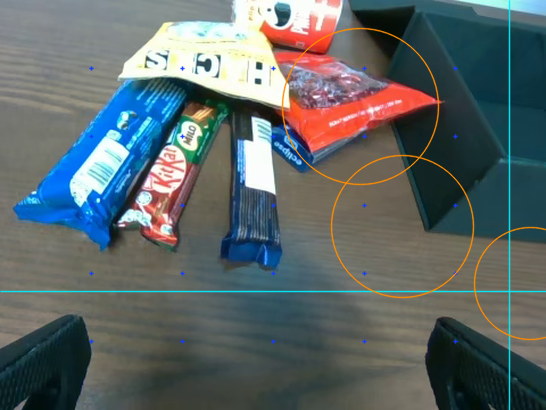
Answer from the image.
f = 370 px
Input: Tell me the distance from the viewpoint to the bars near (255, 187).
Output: Around 24 cm.
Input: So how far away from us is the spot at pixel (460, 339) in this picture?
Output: It's 8 cm away.
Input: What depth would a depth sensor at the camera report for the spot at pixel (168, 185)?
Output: 23 cm.
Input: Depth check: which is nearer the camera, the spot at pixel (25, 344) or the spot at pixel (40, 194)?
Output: The spot at pixel (25, 344), it seems.
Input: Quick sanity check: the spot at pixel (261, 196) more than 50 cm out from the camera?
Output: No
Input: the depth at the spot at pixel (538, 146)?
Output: Maybe 37 cm.
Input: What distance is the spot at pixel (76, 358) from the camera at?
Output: 9 cm, roughly.
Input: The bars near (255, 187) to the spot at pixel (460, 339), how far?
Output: Close to 17 cm.
